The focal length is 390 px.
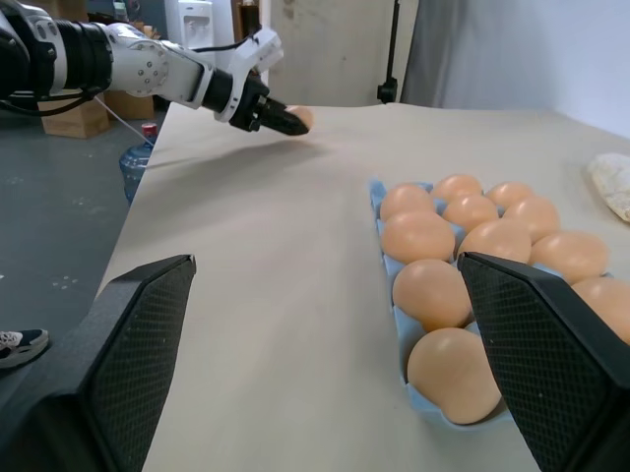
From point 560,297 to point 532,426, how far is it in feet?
0.08

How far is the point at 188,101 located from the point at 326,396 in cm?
36.2

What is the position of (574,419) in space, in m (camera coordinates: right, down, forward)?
(0.042, 0.029, 0.061)

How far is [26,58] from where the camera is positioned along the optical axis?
0.964 feet

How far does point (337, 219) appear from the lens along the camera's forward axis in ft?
1.18

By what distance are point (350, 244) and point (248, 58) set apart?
0.843ft

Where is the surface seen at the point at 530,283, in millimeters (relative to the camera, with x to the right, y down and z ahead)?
(43, 9, 75)

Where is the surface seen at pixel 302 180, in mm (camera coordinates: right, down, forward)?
(-8, -61, 432)

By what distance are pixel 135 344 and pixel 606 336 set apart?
0.08m

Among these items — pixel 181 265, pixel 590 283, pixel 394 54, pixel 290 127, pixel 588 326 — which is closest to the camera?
pixel 588 326

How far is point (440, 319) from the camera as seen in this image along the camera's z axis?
0.698 ft

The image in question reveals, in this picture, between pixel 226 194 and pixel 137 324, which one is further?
pixel 226 194

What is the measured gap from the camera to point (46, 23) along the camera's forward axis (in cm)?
30.6

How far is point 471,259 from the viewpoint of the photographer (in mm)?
102

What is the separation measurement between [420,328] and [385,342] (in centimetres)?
2.5

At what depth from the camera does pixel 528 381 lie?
0.07m

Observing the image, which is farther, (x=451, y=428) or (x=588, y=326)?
(x=451, y=428)

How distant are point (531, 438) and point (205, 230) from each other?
0.977ft

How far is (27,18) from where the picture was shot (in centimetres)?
29.3

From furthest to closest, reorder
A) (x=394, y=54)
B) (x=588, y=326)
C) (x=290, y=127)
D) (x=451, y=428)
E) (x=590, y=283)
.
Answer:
(x=394, y=54)
(x=290, y=127)
(x=590, y=283)
(x=451, y=428)
(x=588, y=326)

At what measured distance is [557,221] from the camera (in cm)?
30.1

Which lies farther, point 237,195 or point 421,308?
point 237,195

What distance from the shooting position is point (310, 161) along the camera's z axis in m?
0.48
